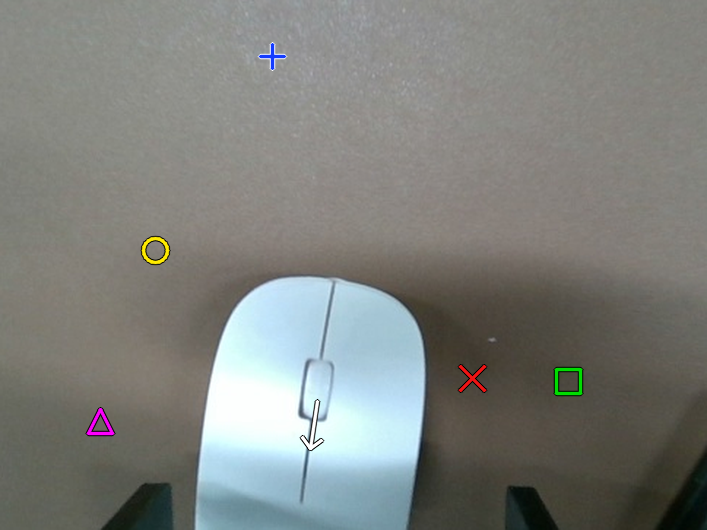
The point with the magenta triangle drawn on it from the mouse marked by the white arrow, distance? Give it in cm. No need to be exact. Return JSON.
{"answer_cm": 7}

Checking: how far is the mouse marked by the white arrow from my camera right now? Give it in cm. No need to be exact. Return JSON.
{"answer_cm": 15}

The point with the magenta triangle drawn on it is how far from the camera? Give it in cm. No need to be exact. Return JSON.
{"answer_cm": 18}

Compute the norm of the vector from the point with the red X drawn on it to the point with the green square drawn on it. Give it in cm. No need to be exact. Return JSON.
{"answer_cm": 3}

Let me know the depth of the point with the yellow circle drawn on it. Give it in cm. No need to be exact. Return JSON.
{"answer_cm": 17}

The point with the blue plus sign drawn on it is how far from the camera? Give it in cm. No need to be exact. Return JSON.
{"answer_cm": 16}

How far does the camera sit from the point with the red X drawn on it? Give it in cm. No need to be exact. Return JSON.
{"answer_cm": 17}

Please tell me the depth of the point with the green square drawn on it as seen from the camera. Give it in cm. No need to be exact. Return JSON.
{"answer_cm": 16}

